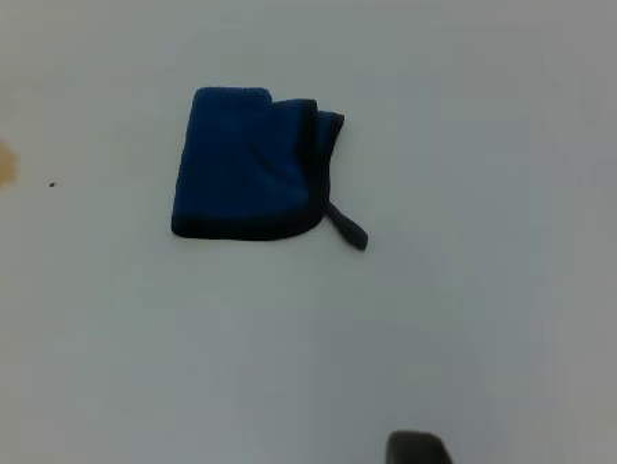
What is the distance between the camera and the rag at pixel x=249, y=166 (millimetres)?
577
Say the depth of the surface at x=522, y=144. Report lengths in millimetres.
606
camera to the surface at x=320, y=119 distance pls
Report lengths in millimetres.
601
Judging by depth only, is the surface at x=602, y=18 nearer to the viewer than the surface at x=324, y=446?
No.
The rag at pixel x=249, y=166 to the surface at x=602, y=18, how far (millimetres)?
310
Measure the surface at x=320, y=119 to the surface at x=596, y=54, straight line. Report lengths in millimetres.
221
